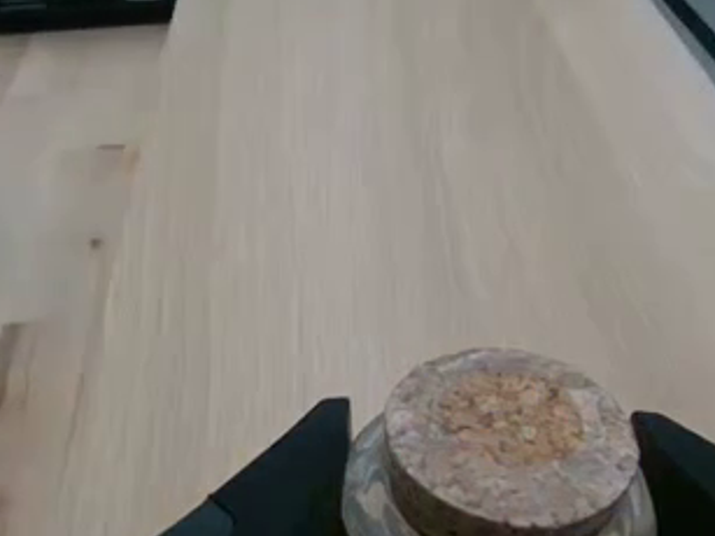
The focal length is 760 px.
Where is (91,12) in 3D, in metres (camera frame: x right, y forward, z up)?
(-0.211, 0.637, 0.204)

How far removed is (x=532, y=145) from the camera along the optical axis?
240 millimetres

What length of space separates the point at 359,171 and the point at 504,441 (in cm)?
15.8

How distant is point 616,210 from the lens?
21.5 cm

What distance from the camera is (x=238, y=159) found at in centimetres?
24.2

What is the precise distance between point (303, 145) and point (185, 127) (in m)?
0.04

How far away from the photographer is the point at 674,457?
3.31 inches

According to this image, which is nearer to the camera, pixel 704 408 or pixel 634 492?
pixel 634 492

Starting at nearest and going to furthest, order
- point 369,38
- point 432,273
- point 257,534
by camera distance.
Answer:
point 257,534 < point 432,273 < point 369,38

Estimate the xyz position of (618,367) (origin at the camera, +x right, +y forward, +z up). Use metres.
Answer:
(0.062, 0.173, -0.023)

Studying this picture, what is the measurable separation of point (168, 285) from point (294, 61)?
120mm

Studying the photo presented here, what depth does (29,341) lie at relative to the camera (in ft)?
1.29

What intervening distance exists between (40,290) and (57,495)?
133mm

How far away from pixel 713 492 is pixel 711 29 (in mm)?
2527

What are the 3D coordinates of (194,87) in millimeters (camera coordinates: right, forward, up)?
(-57, 276, 63)

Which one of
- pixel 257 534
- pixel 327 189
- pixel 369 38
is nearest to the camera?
pixel 257 534

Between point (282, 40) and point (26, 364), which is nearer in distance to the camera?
point (282, 40)

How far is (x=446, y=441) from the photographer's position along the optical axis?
85 mm

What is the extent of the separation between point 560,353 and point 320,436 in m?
0.10

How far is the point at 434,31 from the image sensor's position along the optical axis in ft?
0.98

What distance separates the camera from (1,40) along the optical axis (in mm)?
634

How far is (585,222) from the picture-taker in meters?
0.21

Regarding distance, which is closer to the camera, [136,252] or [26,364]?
[136,252]
